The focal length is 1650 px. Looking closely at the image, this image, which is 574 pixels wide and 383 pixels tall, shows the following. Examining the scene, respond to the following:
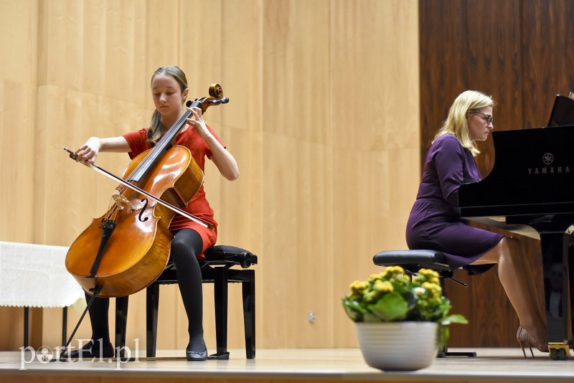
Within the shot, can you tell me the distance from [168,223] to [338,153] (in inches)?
260

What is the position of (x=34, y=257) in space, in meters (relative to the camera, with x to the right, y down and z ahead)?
(-1.30, 0.34, 8.52)

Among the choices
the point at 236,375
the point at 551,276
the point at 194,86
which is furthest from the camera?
the point at 194,86

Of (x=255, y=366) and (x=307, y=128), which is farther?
(x=307, y=128)

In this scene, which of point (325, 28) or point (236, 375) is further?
point (325, 28)

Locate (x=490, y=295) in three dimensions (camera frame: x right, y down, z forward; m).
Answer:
(1.37, 0.70, 11.13)

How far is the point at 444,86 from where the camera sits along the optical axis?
460 inches

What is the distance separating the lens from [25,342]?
28.2 feet

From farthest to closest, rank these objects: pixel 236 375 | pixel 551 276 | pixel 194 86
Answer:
pixel 194 86
pixel 551 276
pixel 236 375

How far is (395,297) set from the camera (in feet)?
13.8

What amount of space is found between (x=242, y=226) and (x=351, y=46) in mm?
1953

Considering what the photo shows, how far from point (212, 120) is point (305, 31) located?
65.0 inches

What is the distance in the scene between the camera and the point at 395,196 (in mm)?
12040

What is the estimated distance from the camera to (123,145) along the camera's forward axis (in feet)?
21.0

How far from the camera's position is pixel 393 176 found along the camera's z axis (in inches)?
475

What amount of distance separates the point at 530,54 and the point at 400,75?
3.85ft

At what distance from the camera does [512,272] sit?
21.2 ft

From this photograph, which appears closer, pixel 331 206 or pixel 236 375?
pixel 236 375

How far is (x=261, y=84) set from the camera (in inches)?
448

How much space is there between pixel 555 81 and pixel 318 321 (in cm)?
245

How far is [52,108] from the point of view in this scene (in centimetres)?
911

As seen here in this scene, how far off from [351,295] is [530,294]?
2.14 meters

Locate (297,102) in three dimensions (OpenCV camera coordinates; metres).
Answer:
(0.07, -0.64, 11.85)
